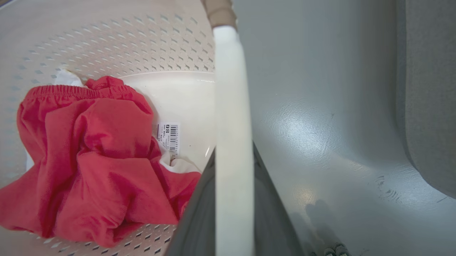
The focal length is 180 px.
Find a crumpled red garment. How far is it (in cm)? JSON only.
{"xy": [92, 156], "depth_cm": 14.7}
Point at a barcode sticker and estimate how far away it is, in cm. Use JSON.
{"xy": [169, 137], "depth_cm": 22.9}
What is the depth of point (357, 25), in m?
0.190
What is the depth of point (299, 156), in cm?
19.9
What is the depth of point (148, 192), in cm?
16.4
